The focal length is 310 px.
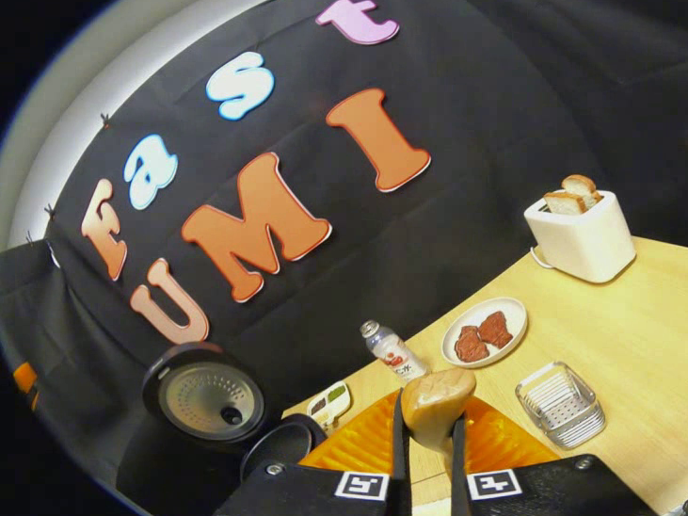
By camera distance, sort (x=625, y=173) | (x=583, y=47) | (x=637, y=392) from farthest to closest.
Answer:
(x=625, y=173)
(x=583, y=47)
(x=637, y=392)

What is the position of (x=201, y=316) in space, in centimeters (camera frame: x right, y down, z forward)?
(-44.8, 19.6, 84.5)

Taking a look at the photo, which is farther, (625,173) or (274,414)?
(625,173)

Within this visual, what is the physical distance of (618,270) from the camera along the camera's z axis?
388 millimetres

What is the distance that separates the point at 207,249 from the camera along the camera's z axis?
2.559ft

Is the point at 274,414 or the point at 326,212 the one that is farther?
the point at 326,212

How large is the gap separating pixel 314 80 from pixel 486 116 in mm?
467

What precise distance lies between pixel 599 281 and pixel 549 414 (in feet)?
1.125

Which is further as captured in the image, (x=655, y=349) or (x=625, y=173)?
(x=625, y=173)

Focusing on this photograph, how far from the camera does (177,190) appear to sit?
0.752 m

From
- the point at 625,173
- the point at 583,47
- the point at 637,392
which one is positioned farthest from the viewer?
the point at 625,173

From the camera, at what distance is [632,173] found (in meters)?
0.530

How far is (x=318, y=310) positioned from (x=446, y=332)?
13.65 inches

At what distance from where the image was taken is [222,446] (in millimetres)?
423

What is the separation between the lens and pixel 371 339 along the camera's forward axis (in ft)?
1.832

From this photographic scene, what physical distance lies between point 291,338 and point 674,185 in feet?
3.905

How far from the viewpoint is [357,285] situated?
78.8cm

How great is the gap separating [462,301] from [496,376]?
1.184 ft

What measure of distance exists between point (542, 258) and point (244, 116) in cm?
89.7

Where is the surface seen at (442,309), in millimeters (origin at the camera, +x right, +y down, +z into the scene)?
(267, 162, 792)

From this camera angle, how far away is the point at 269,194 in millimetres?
735

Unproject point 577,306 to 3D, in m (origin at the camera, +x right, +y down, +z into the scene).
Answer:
(0.422, 0.107, 0.431)

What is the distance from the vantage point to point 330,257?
77.2cm
